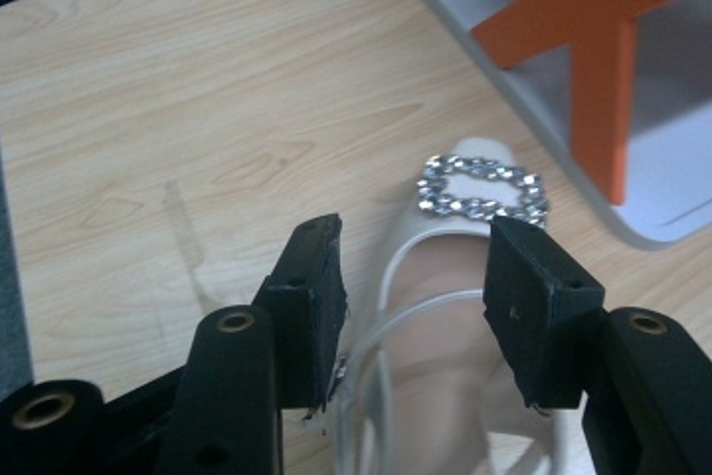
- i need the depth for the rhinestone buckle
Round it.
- about 18 cm
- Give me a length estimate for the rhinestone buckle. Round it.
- about 6 cm
